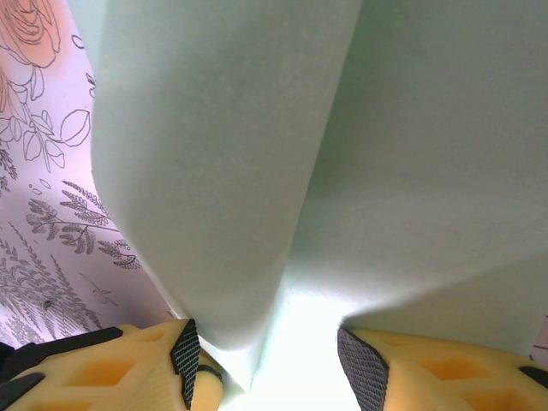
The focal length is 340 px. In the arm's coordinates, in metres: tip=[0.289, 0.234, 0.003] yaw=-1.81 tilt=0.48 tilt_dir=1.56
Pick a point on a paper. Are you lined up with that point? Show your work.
Paper: pixel (343, 128)
Spot straight below the gripper: (288, 319)
Gap right in the image ≈ 0.011 m
Gap up in the image ≈ 0.058 m
Image right, in the arm's axes = (cos(yaw), sin(yaw)) = (cos(-1.81), sin(-1.81)) = (-0.237, -0.972)
Image up, in the arm's axes = (-sin(yaw), cos(yaw)) = (0.972, -0.237)
Move = gap right * image right + gap up * image up = 0.011 * (-0.237, -0.972) + 0.058 * (0.972, -0.237) = (0.054, -0.024) m
New position = tip + move = (0.289, 0.234) + (0.054, -0.024) = (0.343, 0.210) m
Length of the move = sqrt(0.054^2 + (-0.024)^2) = 0.059 m
Lined up (within 0.02 m)? 0.059 >= 0.02, so no
